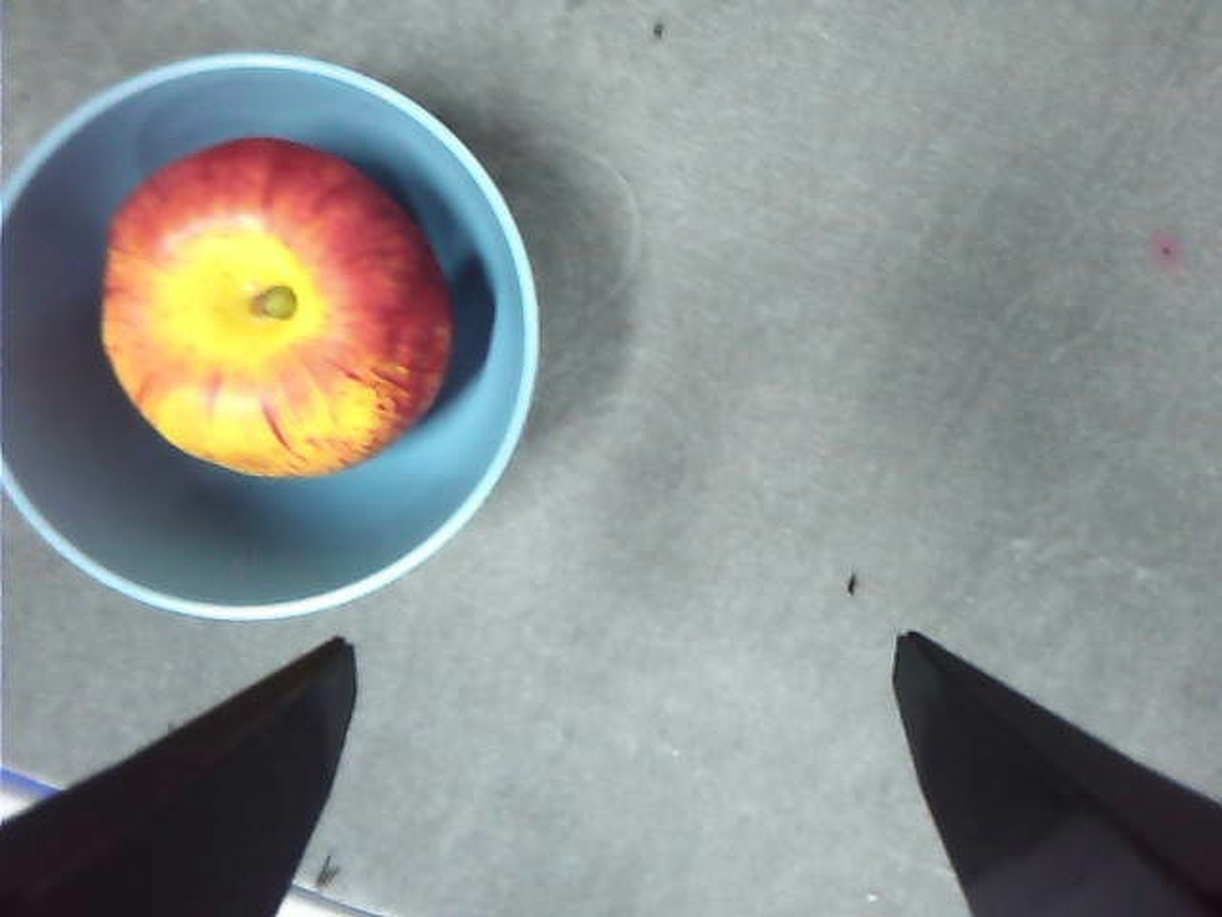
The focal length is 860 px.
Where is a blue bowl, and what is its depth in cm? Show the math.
Pixel: (188, 535)
Endpoints: (269, 54), (269, 616)
Size in the image = 616 - 54 = 562 px
Actual size ~ 12.0 cm
Distance = focal length * actual size / size in the image = 860 * 12.0 / 562 = 18.4 cm
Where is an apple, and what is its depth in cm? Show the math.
Pixel: (277, 319)
Endpoints: (276, 140), (276, 474)
Size in the image = 474 - 140 = 334 px
Actual size ~ 6.9 cm
Distance = focal length * actual size / size in the image = 860 * 6.9 / 334 = 17.8 cm
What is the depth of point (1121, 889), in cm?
7.5
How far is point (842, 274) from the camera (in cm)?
24.7
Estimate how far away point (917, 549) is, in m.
0.245
